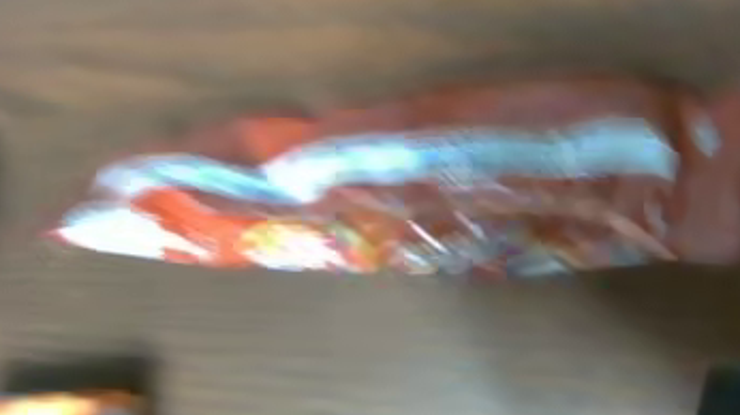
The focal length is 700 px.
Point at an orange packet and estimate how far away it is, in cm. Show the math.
Pixel: (424, 206)
Edge pixels: (401, 99), (401, 272)
Apparent span = 272 - 99 = 173 px
Actual span ≈ 4.8 cm
Depth = focal length * actual span / apparent span = 700 * 4.8 / 173 = 19.4 cm
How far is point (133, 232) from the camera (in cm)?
22.2
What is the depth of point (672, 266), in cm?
15.6
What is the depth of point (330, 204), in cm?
19.4
